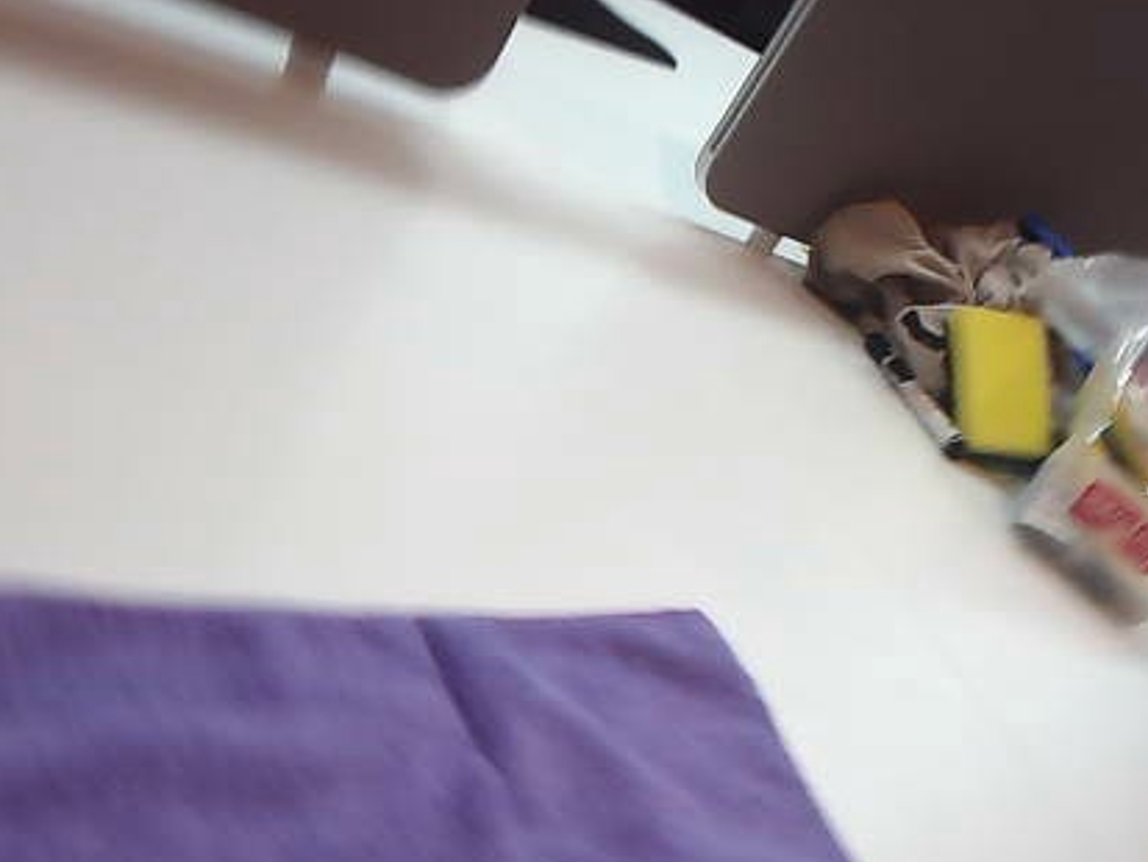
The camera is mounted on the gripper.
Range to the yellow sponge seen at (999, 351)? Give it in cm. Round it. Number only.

91

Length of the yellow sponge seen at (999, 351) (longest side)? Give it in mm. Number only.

110

